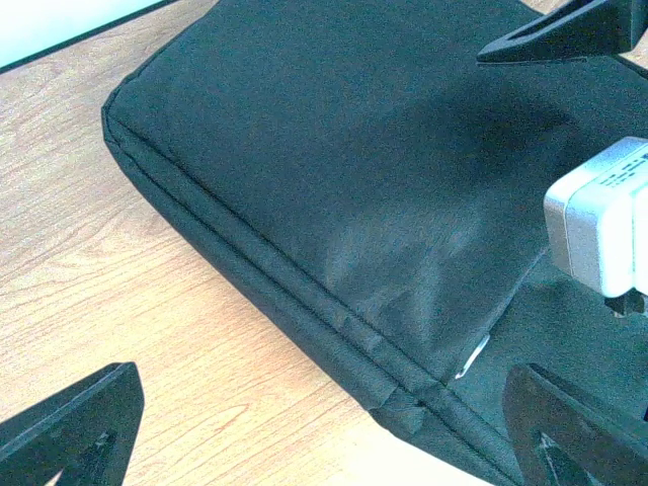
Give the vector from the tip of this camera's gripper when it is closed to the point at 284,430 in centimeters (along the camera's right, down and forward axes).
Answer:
(-2.9, 10.9, 20.9)

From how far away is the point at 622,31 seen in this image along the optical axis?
14.2 centimetres

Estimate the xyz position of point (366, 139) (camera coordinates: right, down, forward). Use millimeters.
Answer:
(28, -65, 244)

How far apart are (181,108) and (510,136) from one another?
0.680 ft

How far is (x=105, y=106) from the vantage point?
278 millimetres

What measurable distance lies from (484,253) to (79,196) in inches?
13.07

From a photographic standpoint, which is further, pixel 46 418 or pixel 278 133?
pixel 278 133

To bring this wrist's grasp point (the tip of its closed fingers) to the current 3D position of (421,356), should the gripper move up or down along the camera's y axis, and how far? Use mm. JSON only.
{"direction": "down", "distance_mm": 31}

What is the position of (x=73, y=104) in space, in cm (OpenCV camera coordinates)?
(-23.1, -13.2, 36.7)

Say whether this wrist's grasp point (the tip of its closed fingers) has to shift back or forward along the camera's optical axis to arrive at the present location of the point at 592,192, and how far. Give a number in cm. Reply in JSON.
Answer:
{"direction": "forward", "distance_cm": 3.3}

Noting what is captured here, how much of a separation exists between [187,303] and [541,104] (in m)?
0.29

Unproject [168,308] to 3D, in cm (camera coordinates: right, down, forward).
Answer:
(-12.4, 5.2, 32.4)

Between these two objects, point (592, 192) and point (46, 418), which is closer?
point (46, 418)

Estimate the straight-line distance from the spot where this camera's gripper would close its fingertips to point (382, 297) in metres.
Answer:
0.14

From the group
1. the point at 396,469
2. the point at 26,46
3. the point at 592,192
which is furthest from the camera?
the point at 26,46

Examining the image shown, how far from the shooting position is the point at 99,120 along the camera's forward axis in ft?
1.19

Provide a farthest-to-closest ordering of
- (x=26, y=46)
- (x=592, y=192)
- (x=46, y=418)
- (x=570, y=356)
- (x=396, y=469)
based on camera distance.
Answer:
(x=26, y=46) → (x=396, y=469) → (x=570, y=356) → (x=592, y=192) → (x=46, y=418)

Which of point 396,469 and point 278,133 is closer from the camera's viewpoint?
point 278,133

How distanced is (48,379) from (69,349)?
0.03m

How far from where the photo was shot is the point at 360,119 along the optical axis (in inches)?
9.75

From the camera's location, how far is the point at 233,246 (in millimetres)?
248

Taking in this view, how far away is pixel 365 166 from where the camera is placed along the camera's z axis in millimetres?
240

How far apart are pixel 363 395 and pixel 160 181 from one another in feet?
0.61

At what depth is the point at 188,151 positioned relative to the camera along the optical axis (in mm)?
253

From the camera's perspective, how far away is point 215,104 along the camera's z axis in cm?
25.9

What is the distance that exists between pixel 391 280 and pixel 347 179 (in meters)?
0.07

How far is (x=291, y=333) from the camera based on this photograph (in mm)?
247
